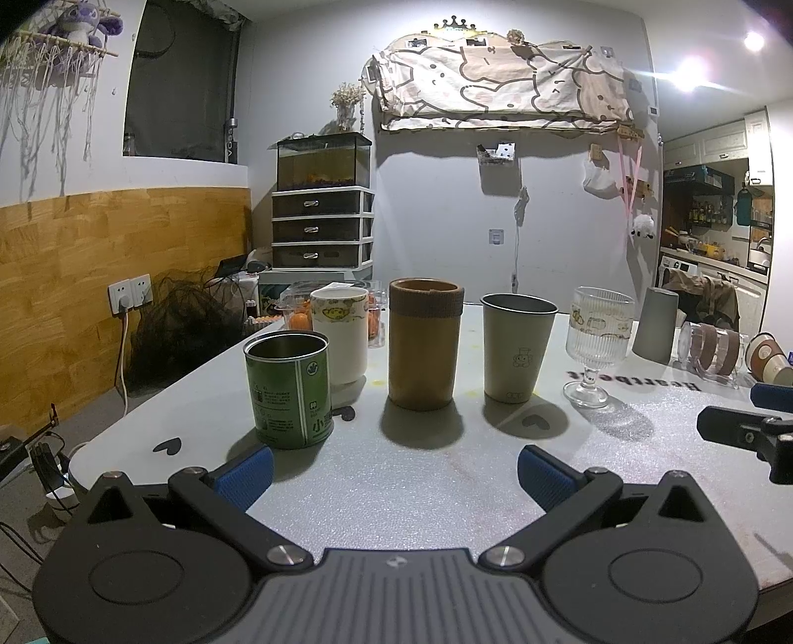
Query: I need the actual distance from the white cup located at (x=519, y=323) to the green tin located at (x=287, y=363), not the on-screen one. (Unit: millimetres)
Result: My estimate is 212 millimetres.
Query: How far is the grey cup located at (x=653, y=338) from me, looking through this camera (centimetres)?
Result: It's roughly 49.2 centimetres from the lens.
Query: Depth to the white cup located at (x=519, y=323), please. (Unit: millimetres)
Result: About 335 millimetres.
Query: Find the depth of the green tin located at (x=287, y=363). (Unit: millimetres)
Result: Somewhere near 273 millimetres.
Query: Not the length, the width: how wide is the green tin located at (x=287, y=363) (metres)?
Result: 0.066 metres
